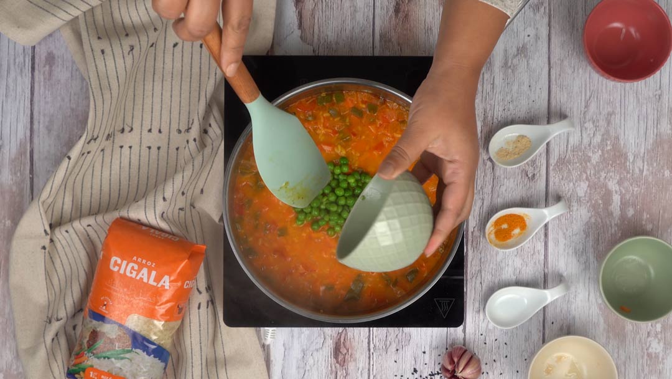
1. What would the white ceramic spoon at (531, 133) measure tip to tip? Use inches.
4.5 inches
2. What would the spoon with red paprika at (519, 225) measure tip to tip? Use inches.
4.4 inches
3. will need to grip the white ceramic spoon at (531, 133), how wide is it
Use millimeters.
43 millimeters
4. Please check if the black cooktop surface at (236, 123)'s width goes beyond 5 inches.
yes
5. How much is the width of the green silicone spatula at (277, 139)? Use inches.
2.5 inches
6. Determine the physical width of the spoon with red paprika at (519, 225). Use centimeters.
4.6 centimeters
